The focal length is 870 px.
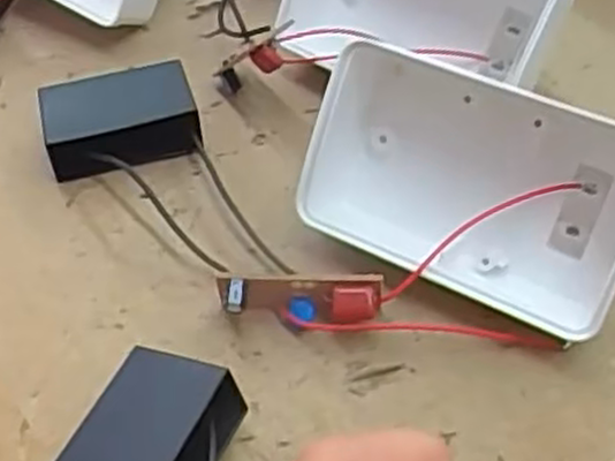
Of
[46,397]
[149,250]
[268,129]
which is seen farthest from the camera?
[268,129]

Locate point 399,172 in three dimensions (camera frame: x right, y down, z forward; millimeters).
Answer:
(27, -17, 260)

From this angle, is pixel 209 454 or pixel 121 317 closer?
pixel 209 454

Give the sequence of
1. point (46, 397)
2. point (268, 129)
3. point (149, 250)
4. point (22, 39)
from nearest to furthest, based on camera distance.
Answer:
1. point (46, 397)
2. point (149, 250)
3. point (268, 129)
4. point (22, 39)

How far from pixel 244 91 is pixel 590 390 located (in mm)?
154

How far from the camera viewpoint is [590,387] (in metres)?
0.228

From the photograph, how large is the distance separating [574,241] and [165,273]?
0.117m

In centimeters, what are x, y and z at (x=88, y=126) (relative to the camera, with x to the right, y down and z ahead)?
(-7.0, -3.3, 27.6)

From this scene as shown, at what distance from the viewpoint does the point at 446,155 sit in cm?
25.4

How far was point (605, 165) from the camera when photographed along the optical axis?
23.5 centimetres

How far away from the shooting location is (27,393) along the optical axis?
0.231 m

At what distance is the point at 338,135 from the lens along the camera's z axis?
9.89 inches

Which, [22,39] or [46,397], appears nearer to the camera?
[46,397]

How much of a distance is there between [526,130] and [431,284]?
0.050 metres

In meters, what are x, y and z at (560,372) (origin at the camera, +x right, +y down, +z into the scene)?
(0.067, 0.038, 0.232)

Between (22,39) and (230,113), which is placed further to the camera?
(22,39)

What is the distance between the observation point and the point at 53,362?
0.238m

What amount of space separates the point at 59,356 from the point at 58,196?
6.2 cm

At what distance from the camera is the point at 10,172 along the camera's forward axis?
0.942ft

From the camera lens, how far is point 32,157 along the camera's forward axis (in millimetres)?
289

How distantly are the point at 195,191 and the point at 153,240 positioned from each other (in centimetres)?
2.3

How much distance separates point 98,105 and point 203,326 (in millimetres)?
87

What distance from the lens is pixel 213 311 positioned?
0.811 feet
